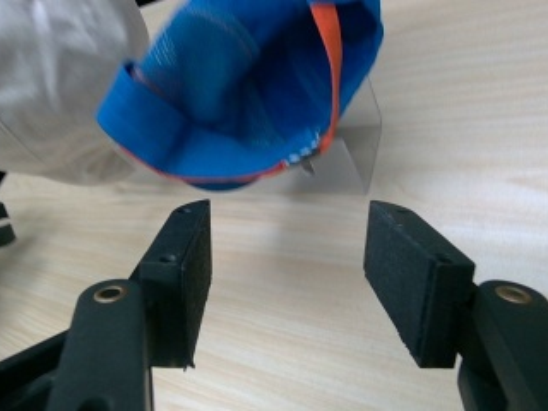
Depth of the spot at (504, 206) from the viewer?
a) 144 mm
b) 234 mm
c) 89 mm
b

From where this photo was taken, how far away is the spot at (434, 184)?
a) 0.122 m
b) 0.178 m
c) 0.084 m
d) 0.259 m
d

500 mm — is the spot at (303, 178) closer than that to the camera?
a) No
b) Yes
b

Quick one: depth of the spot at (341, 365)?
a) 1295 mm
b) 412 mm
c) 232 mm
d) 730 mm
c

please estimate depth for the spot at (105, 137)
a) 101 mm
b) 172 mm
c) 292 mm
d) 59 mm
c

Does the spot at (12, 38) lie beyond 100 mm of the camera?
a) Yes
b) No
a

